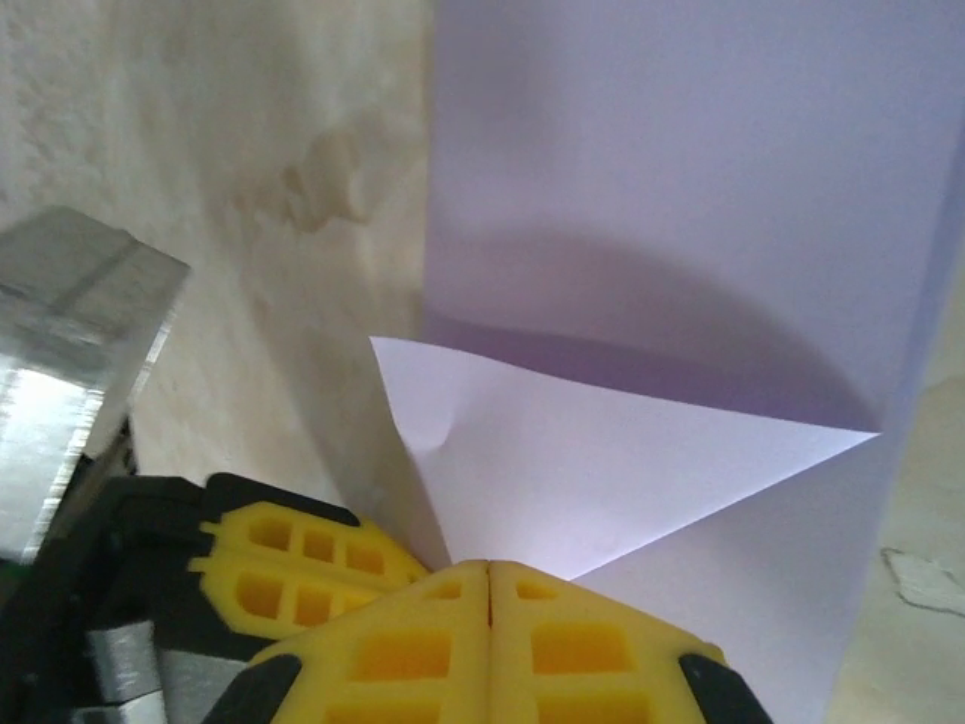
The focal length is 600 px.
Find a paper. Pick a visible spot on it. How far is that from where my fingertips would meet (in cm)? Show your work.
Where the fingertips would meet: at (486, 592), depth ≈ 9.3 cm
Paper: at (698, 199), depth ≈ 9.5 cm
Forward = object depth − fingertip depth = 9.5 − 9.3 = 0.2 cm
Right of the fingertips ≈ 3.4 cm
Down from the fingertips ≈ -6.2 cm
Total distance = √(forward² + right² + down²) = √(0.2² + 3.4² + (-6.2)²) = 7.1 cm
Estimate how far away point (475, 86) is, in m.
0.124
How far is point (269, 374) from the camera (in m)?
0.206
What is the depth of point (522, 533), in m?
0.131
